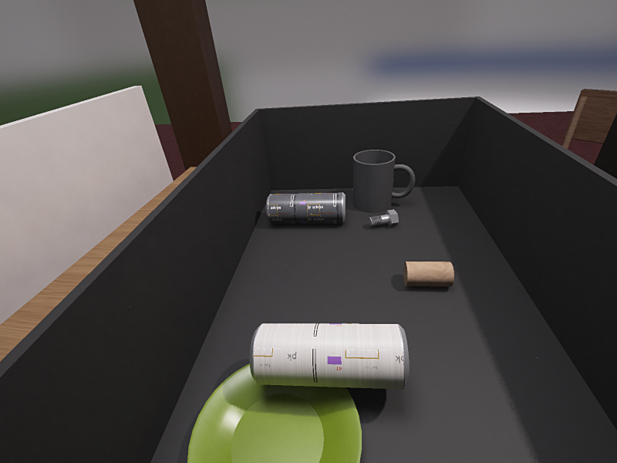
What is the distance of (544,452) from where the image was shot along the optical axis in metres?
0.251

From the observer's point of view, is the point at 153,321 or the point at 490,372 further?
the point at 490,372

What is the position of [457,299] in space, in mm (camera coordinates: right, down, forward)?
(183, 84, 389)

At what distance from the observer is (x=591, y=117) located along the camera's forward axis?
1525 millimetres

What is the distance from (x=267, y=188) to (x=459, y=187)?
1.261 ft

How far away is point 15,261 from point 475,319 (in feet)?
2.191

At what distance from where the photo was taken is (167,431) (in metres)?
0.285

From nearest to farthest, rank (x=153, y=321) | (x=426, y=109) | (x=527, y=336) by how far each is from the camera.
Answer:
1. (x=153, y=321)
2. (x=527, y=336)
3. (x=426, y=109)

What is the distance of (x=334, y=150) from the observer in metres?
0.622

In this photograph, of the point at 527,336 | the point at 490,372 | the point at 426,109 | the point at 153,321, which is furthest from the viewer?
the point at 426,109

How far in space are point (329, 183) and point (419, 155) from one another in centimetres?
18.4

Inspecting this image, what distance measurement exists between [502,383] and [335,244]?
277 millimetres

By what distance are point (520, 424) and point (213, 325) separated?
32.1 cm

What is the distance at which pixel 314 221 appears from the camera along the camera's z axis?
1.756 feet

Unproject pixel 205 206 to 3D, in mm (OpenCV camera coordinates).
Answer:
(-120, -29, 370)

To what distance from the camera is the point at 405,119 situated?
57.6cm

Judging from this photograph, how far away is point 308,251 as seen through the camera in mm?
493

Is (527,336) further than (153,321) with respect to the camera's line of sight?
Yes

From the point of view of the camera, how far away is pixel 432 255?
46.3cm

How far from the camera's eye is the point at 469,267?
1.429 feet

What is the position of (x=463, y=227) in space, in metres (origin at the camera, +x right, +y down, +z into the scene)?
(0.253, -0.007, 0.516)

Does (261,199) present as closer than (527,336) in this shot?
No

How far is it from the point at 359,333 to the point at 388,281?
6.63 inches
